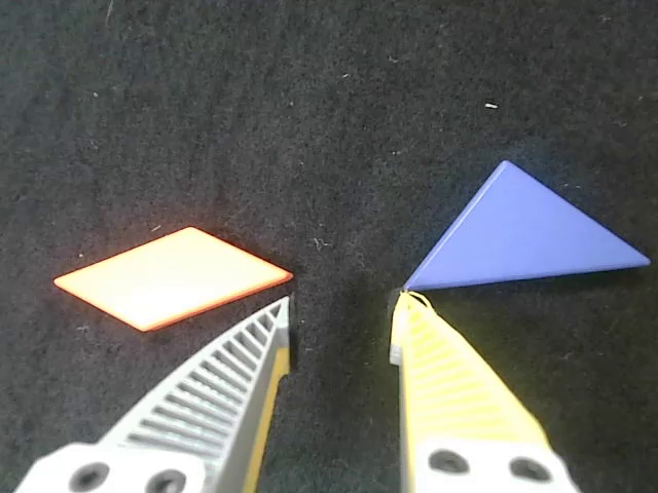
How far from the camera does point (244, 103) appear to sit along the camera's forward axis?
16.1 centimetres

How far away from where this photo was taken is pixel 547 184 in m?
0.141

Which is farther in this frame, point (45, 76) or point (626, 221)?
point (45, 76)

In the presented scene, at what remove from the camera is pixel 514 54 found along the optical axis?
0.481ft

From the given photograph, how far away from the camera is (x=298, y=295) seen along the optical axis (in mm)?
152

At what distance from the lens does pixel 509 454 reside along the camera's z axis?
0.076 m

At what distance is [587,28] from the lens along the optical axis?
0.145 m

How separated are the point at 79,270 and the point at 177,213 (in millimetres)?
41

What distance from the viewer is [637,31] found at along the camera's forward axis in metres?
0.143

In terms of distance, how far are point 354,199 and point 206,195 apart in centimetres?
5.1

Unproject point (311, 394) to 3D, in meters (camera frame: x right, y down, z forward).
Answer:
(-0.002, 0.049, 0.149)

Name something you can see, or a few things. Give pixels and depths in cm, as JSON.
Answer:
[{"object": "purple triangle", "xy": [519, 236], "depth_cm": 13.2}, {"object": "orange parallelogram", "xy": [172, 278], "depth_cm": 15.3}]

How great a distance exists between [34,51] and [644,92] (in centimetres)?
21.1

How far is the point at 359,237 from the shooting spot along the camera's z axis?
0.150 meters

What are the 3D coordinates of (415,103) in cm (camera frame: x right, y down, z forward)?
(3.1, -4.4, 15.0)

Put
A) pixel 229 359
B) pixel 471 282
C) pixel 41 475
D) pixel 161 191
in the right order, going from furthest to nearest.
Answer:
pixel 161 191
pixel 471 282
pixel 229 359
pixel 41 475

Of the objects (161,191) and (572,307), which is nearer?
(572,307)

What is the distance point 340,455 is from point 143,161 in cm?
11.9
